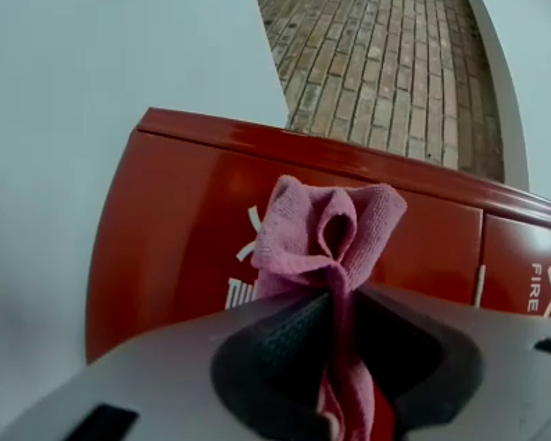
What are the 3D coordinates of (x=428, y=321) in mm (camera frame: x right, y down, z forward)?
(49, 37, 58)

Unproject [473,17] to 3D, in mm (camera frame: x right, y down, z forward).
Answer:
(955, -1047, 445)

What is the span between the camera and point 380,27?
1.831ft

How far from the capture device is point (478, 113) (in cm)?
43.9

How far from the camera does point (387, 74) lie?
1.745 ft

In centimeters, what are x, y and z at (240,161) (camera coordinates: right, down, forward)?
(-2.5, -3.9, 14.4)

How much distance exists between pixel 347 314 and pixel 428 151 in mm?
604

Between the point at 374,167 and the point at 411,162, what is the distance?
2.8 cm

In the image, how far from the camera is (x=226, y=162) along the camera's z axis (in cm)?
14.6

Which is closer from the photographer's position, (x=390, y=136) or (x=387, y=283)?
(x=387, y=283)

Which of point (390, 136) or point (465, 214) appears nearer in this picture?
point (465, 214)

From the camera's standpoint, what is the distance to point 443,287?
10.6 centimetres

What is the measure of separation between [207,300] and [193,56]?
0.844ft

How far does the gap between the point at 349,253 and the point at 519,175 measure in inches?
25.19

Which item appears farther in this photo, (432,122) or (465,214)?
(432,122)

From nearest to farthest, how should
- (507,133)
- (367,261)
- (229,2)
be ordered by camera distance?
1. (367,261)
2. (229,2)
3. (507,133)

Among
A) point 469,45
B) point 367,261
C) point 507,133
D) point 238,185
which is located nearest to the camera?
point 367,261

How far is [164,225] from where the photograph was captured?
5.98 inches

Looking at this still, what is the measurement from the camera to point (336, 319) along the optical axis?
0.340 feet

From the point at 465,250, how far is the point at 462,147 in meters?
0.611

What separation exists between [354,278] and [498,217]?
123 mm

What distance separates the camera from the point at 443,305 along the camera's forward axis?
61 millimetres

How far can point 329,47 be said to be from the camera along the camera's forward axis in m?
0.594
